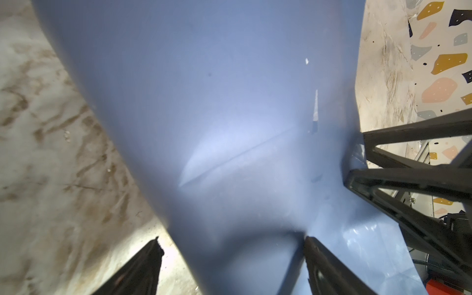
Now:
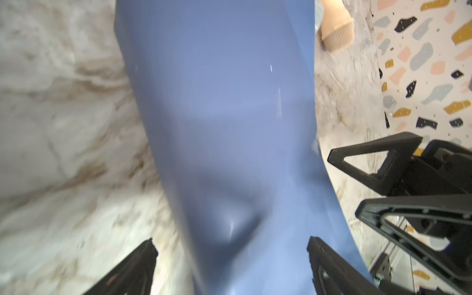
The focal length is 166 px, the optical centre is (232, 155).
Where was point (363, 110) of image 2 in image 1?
[380, 10]
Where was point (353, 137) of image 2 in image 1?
[367, 49]
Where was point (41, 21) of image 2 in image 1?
out of view
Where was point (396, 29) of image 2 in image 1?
out of view
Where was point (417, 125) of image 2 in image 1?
[454, 22]
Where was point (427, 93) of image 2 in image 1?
out of view
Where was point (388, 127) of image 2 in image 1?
[411, 35]
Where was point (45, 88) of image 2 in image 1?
out of view
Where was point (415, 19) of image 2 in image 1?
out of view
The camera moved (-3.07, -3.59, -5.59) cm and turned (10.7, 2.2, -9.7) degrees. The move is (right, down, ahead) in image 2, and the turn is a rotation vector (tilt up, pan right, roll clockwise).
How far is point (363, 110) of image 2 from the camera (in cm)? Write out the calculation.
In image 1: (380, 10)
Lens distortion: small, but non-square pixels can throw off triangulation
Estimated depth ≈ 40.4 cm
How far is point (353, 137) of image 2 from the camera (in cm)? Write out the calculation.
In image 1: (367, 49)
Lens distortion: small, but non-square pixels can throw off triangulation
Estimated depth ≈ 36.7 cm
